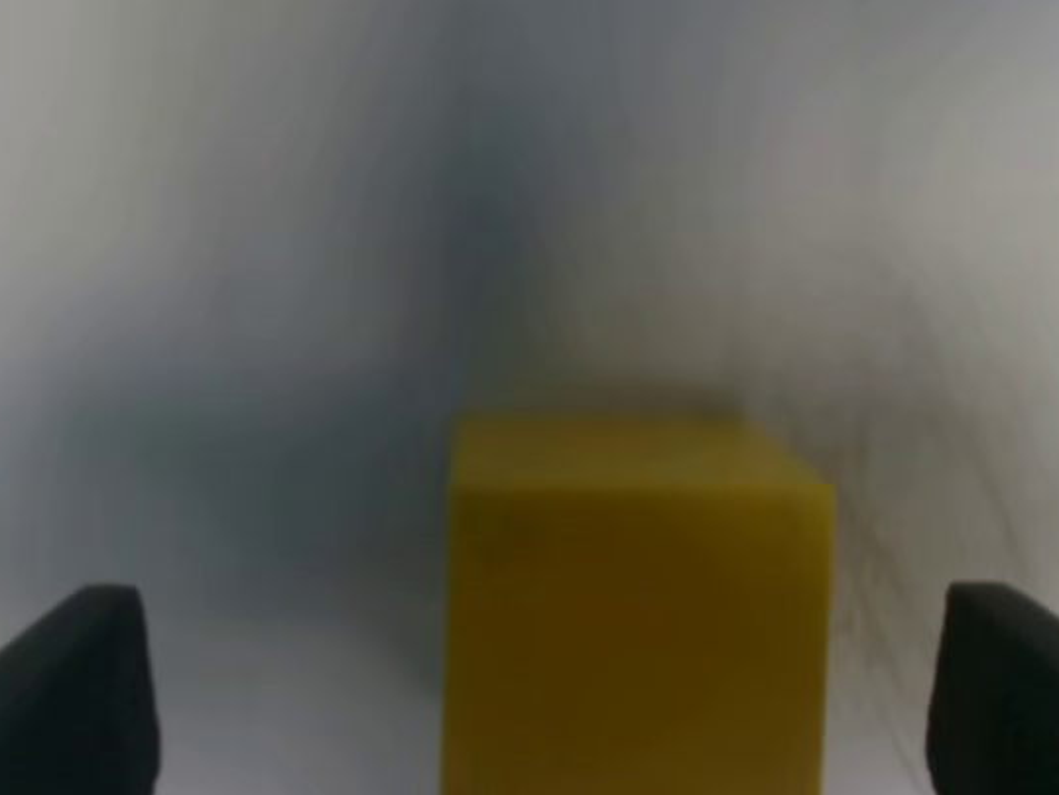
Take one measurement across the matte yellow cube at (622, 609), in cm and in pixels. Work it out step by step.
True size: about 3.9 cm
Edge pixels: (451, 605), (827, 615)
Apparent size = sqrt((827 - 451)^2 + (615 - 605)^2) = 376 px
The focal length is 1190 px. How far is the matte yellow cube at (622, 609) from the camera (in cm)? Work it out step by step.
Distance = focal length * true size / apparent size = 1190 * 3.9 / 376 = 12.3 cm
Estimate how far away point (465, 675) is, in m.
0.12
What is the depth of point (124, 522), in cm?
16.1
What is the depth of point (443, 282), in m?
0.16
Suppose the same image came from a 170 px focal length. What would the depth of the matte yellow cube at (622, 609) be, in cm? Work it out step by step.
Distance = focal length * true size / apparent size = 170 * 3.9 / 376 = 1.8 cm
